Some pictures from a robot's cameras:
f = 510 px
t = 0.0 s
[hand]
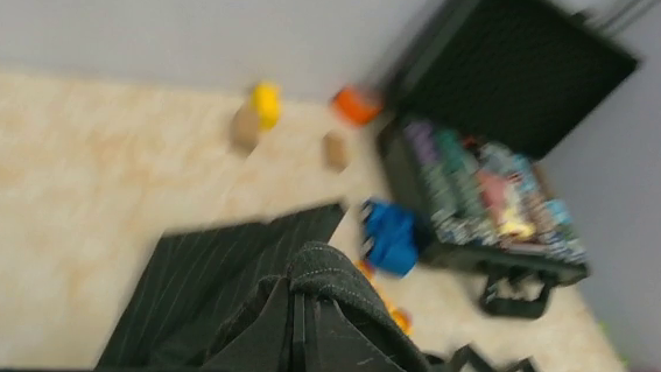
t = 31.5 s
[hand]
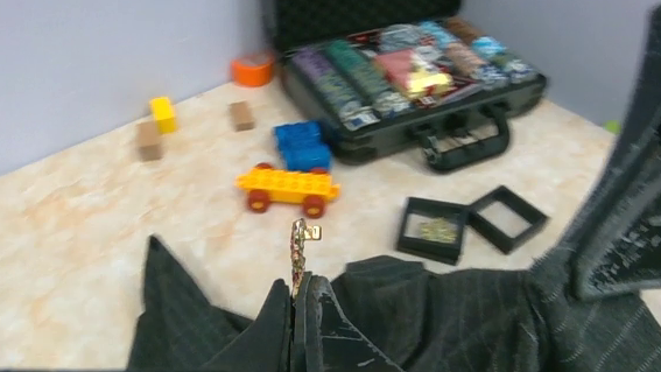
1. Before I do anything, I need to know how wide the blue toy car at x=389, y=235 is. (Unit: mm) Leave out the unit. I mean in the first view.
61
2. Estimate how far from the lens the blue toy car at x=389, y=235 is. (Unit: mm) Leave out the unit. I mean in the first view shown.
568
